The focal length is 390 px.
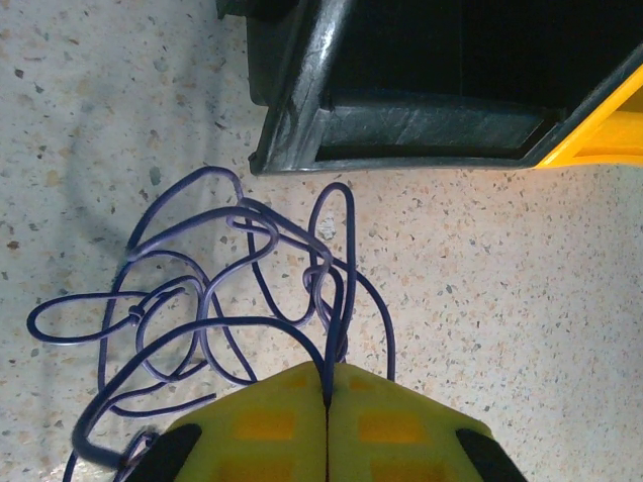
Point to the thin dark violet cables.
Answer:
(319,278)

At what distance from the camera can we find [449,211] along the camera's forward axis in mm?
182

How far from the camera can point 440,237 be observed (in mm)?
181

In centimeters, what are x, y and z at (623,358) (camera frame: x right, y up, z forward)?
(21.4, -8.3, 27.6)

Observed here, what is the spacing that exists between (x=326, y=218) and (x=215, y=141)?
0.05m

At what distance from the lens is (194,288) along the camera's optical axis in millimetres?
129

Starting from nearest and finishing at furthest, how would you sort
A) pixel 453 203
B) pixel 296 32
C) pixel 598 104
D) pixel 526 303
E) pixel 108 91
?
pixel 296 32, pixel 108 91, pixel 598 104, pixel 453 203, pixel 526 303

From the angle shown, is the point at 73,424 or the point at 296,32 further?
the point at 73,424

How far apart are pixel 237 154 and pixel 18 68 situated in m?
0.06

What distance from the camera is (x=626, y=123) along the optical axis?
6.67 inches

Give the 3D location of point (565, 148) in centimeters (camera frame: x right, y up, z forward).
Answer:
(9.7, 3.7, 15.5)

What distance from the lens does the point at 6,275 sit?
4.13 inches

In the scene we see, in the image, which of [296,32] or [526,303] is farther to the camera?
[526,303]

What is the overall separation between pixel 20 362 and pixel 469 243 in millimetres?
179

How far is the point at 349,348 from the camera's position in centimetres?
16.0

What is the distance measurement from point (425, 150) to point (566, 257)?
157 mm

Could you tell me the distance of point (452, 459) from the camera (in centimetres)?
5.6

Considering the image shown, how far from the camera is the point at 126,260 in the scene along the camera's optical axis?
0.12 m
